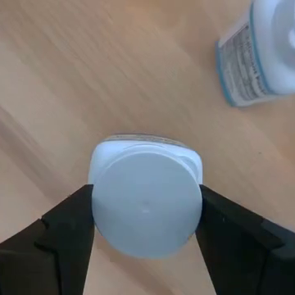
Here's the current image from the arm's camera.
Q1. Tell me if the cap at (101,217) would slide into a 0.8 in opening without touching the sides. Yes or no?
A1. No.

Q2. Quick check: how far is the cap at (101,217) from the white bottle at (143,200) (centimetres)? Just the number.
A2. 1.6

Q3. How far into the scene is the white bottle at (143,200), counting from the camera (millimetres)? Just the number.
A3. 93

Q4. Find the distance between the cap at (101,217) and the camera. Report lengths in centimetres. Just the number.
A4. 9.4

